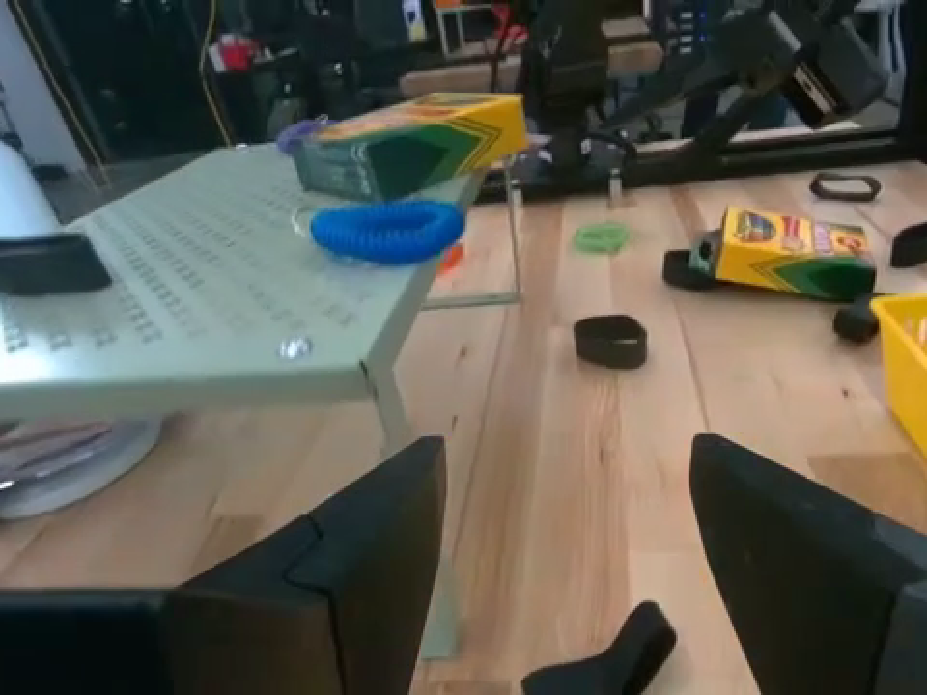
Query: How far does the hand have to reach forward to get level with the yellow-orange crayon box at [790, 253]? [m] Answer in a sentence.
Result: Counting only the direction the gripper points, the yellow-orange crayon box at [790, 253] is ahead of the jaw tips by 0.316 m.
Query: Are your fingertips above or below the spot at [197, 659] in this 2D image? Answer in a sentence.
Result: The fingertips appear above the spot at [197, 659] in the 2D image.
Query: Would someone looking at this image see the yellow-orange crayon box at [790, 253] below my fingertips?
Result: No.
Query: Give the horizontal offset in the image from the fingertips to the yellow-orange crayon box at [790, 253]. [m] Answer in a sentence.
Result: The sideways correction needed to align the end effector with the yellow-orange crayon box at [790, 253] is 0.170 m to the right.
